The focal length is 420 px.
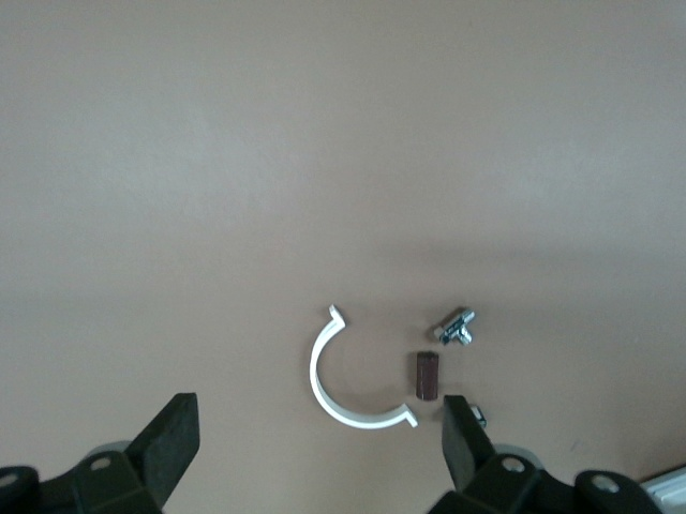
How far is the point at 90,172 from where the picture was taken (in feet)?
1.72

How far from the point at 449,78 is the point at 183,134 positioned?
34.4cm

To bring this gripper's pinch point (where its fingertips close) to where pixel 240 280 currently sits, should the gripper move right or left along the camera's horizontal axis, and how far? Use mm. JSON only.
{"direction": "left", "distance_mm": 130}

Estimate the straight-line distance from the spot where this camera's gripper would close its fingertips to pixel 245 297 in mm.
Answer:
410

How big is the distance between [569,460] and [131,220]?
704 millimetres

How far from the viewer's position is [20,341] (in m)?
0.55

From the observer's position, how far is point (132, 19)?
0.50 meters

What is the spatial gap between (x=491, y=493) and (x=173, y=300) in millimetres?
529

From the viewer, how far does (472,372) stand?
581 millimetres

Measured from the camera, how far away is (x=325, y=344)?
568 mm

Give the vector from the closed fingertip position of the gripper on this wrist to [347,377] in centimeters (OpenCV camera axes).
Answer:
(1.2, 9.8, 41.1)

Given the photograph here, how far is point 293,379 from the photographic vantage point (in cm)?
57.3

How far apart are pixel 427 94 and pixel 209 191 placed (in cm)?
30.4

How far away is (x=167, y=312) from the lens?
1.817ft

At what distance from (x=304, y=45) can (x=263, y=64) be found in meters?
0.06

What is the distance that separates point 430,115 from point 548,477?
0.48m

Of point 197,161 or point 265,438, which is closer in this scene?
point 197,161

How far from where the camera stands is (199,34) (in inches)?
19.94

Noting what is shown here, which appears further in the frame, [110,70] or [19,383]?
[19,383]

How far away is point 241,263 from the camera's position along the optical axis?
548 millimetres

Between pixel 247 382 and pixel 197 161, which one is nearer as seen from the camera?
pixel 197 161

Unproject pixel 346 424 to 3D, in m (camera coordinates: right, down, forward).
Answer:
(0.001, 0.230, 0.585)

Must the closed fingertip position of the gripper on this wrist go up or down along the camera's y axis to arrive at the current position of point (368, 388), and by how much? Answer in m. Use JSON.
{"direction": "down", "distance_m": 0.114}

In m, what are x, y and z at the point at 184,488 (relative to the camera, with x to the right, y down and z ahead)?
(-0.232, 0.326, 0.591)

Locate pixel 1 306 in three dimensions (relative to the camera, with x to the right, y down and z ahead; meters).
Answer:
(-0.456, 0.060, 0.545)
